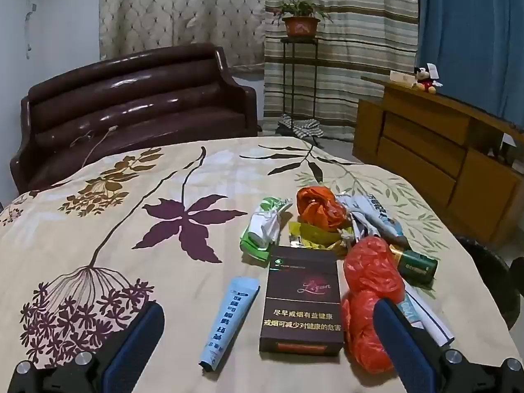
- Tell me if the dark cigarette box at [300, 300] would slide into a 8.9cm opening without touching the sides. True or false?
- True.
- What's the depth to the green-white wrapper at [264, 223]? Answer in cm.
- 23.3cm.
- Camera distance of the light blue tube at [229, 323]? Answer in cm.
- 16.6cm.
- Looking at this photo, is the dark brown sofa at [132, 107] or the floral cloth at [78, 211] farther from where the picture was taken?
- The dark brown sofa.
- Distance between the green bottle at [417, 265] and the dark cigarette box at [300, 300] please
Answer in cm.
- 11.5cm.
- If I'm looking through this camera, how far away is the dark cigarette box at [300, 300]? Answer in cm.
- 17.2cm.
